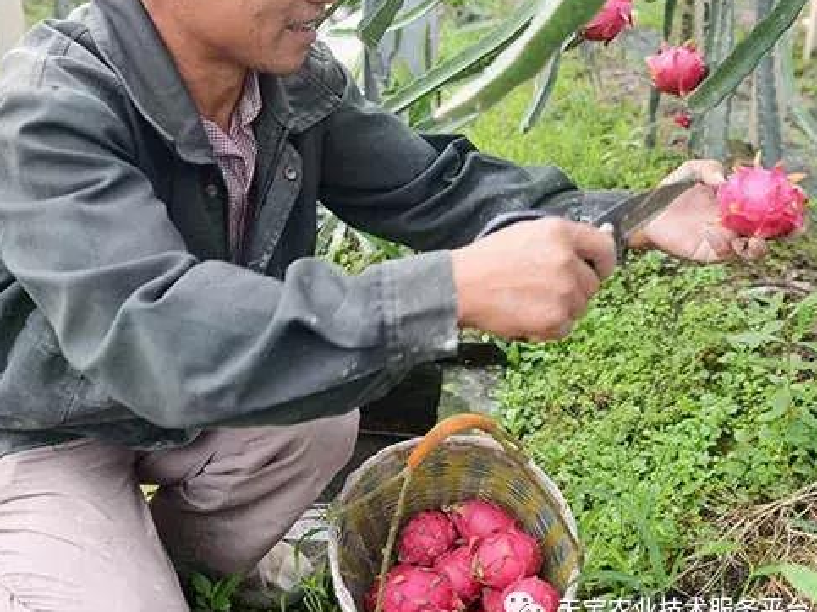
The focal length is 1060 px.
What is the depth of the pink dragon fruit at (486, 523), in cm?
143.4
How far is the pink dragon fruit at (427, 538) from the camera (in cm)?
144.0
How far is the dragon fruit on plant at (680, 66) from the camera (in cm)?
153.8
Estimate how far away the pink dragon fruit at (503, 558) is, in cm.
134.4
